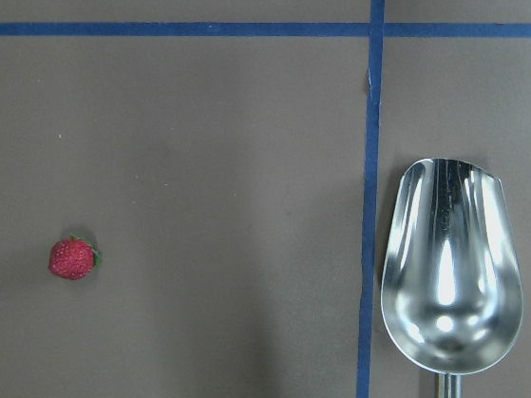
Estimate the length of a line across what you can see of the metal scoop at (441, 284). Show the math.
Physical size ≈ 10.0 cm
Edge pixels: (381, 284), (521, 284)
Apparent size = 521 − 381 = 140 px
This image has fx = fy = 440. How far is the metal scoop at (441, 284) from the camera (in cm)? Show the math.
Depth = focal length × physical size ÷ apparent size = 440 × 10.0 ÷ 140 = 31.4 cm
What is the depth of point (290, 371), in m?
0.355
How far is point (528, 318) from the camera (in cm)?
34.4
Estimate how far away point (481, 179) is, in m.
0.321
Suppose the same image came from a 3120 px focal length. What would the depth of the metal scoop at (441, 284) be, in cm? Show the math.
Depth = focal length × physical size ÷ apparent size = 3120 × 10.0 ÷ 140 = 222.9 cm
